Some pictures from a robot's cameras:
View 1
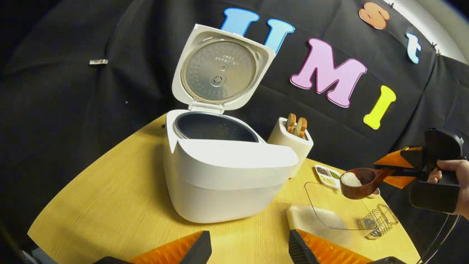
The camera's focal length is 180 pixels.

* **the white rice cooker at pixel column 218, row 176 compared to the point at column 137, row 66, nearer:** The white rice cooker at pixel column 218, row 176
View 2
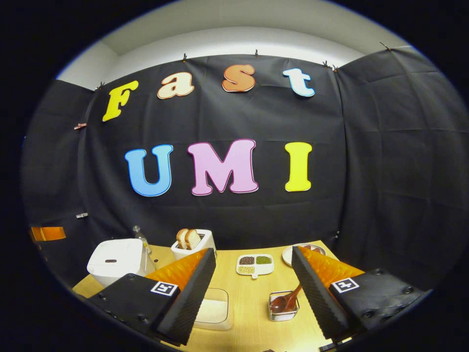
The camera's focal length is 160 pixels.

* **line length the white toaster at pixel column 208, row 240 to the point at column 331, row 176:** 79.9 centimetres
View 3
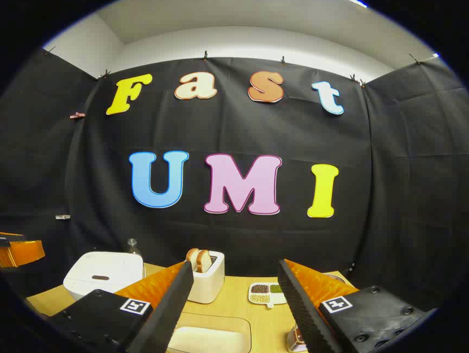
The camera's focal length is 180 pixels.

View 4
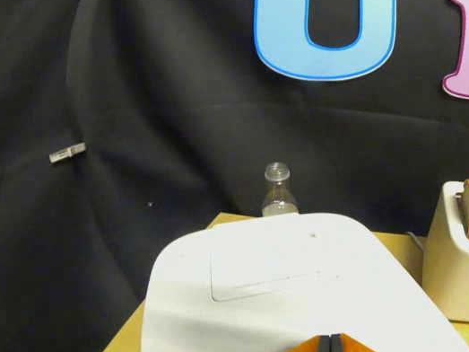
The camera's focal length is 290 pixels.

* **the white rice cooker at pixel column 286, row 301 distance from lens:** 19.6 centimetres
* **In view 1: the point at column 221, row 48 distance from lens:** 40.2 centimetres
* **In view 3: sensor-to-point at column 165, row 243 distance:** 77.0 centimetres
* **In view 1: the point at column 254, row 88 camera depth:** 50.5 centimetres
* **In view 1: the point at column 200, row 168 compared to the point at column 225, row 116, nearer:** The point at column 200, row 168
